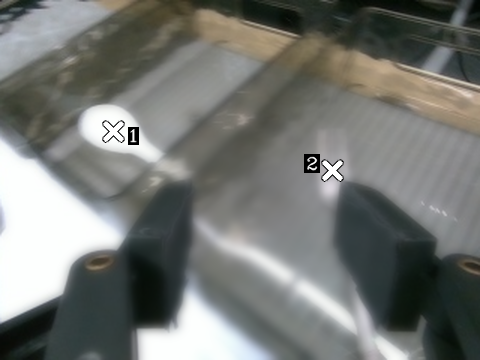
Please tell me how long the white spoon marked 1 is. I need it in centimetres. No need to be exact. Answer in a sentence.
My estimate is 7cm.
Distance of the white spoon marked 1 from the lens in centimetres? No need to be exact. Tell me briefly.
About 30cm from the camera.
